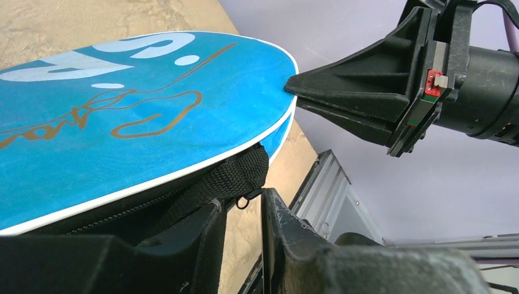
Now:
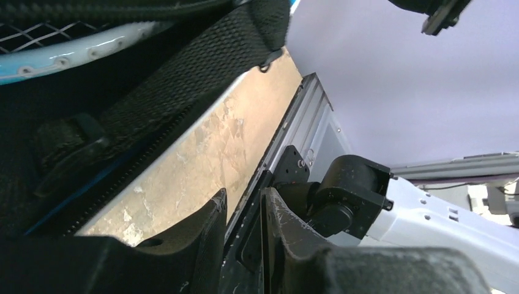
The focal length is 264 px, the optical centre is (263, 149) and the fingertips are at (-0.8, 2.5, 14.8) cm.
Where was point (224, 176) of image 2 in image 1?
[236, 249]
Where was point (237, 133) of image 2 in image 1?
[250, 209]
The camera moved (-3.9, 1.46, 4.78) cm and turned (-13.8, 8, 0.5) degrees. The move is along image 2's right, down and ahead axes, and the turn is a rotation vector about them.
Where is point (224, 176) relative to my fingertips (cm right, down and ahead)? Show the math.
Same point in image 1: (236, 249)
Lens distortion: small
Without the rotation = (236, 249) rotated by (13.8, -8, -0.5) degrees = (201, 183)
Shift in x = 201 - 224 = -23 px
Pixels from centre = 201 - 263 = -62 px
Depth = (focal length * move right - pixels from centre * move ahead) / shift = (264 * (-3.9) - (-62) * 4.78) / (-23) = (-1029.6 - (-296.36)) / (-23) = -733.24 / (-23) = 31.9 cm
Right of the camera = (x - centre x) * depth / focal length = (224 - 263) * 31.9 / 264 = -4.7 cm
Down from the camera = (y - centre y) * depth / focal length = (176 - 149) * 31.9 / 264 = 3.3 cm
From the fingertips = (right, down, depth) - fingertips = (-4.7, 3.3, 31.9) - (-0.8, 2.5, 14.8) = (-3.9, 0.8, 17.1) cm
Between the fingers? no
